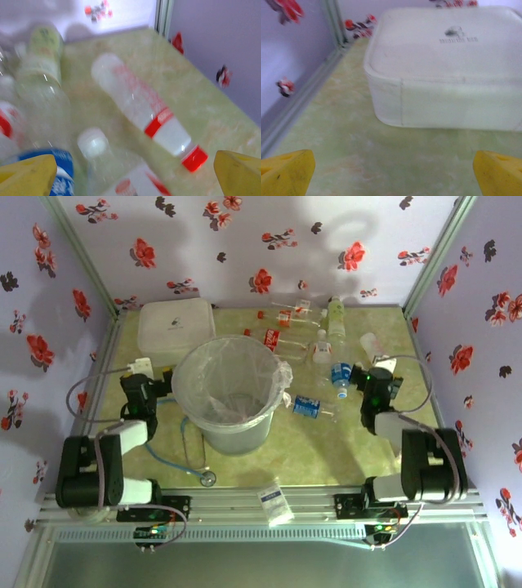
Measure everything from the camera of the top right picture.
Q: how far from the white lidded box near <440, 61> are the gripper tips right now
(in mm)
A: About 141 millimeters.
